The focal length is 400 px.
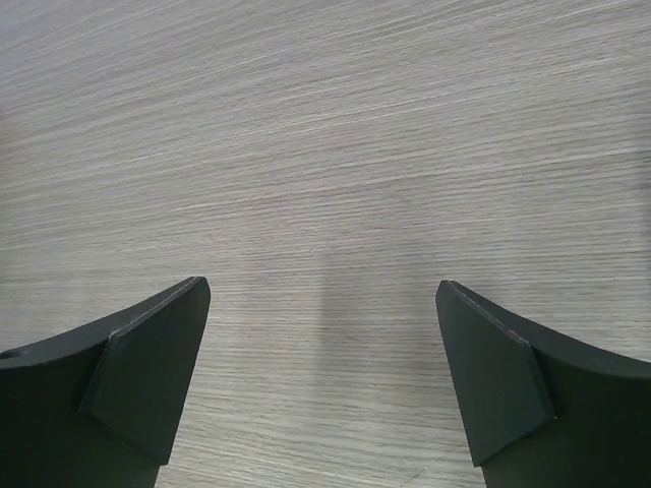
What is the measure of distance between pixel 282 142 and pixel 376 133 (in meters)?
0.07

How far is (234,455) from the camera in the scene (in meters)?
0.24

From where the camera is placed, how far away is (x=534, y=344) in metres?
0.09

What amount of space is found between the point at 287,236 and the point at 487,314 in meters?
0.17

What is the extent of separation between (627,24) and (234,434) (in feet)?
1.06

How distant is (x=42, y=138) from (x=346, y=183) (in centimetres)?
34.5

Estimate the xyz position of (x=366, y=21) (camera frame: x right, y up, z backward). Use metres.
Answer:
(0.028, 0.158, -0.282)

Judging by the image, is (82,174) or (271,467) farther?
(82,174)

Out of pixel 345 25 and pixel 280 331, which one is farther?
pixel 345 25

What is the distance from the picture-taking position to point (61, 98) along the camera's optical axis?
40.8 centimetres

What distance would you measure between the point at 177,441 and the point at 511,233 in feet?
0.79

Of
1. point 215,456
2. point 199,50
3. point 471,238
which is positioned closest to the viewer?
point 471,238

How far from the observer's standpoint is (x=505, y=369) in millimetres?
94

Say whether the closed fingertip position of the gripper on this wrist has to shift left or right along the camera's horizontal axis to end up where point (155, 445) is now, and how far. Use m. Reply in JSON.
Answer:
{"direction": "left", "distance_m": 0.044}

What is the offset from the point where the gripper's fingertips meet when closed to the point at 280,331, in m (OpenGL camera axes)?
(-0.026, -0.037, -0.097)

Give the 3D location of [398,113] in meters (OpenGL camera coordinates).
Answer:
(0.045, 0.083, -0.253)

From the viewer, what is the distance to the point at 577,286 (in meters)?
0.19

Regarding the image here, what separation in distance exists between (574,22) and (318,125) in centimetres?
16.1

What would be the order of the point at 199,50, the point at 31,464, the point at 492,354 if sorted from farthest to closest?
the point at 199,50 → the point at 492,354 → the point at 31,464

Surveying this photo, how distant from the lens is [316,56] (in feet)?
0.95

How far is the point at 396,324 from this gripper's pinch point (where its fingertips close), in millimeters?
87

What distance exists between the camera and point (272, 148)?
11.24 inches

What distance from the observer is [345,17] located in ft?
0.95

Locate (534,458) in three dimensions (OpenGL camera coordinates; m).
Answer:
(0.043, -0.044, -0.081)

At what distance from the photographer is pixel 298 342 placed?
0.24 metres

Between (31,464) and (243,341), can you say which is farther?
(243,341)

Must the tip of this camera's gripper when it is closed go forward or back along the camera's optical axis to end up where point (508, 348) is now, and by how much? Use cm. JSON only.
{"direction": "back", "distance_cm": 5.7}
